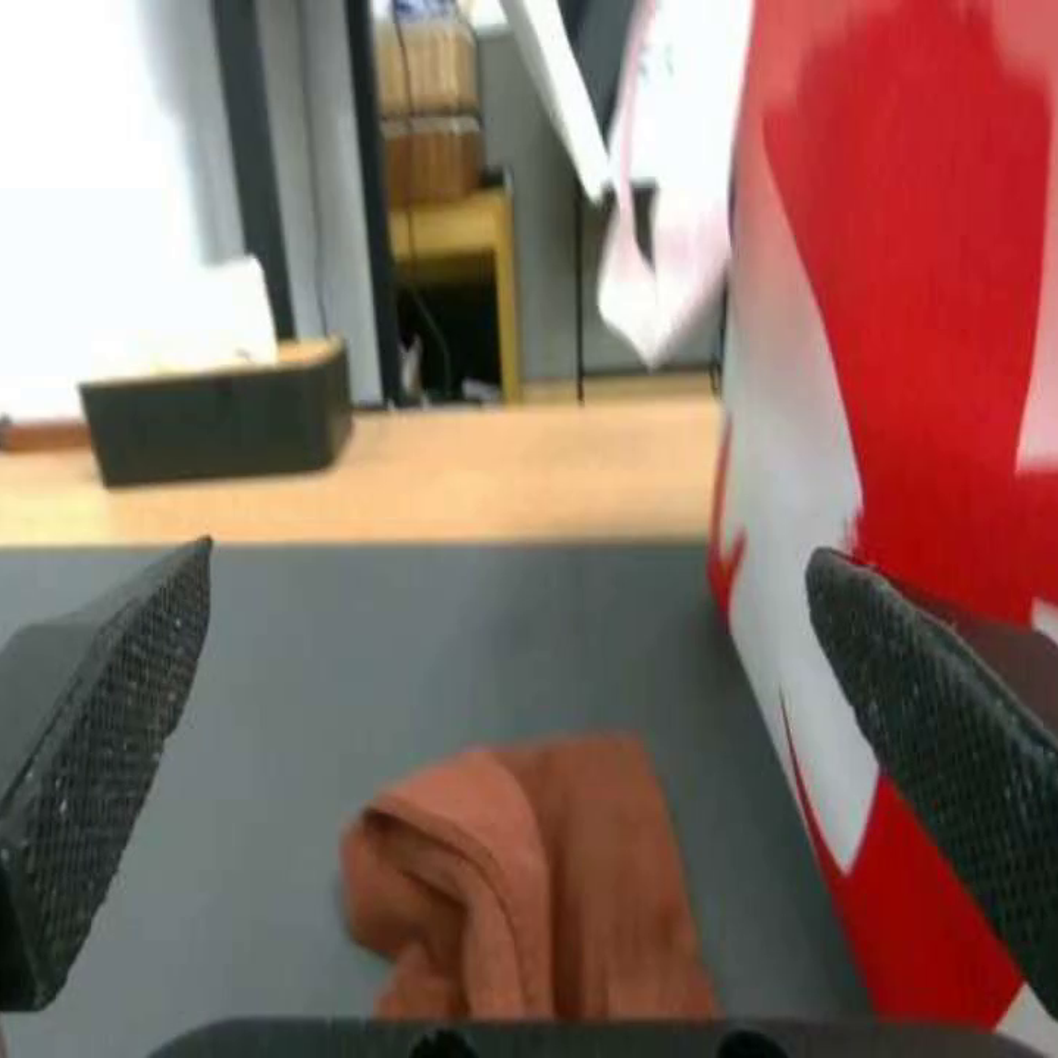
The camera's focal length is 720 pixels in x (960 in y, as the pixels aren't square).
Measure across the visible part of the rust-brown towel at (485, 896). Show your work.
Actual size: about 12.2 cm
Opposite edges: (347, 914), (683, 871)
Size in the image = sqrt((683 - 347)^2 + (914 - 871)^2) = 339 px
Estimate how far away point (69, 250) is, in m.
0.848
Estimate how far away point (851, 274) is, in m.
0.218
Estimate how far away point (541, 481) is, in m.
0.610
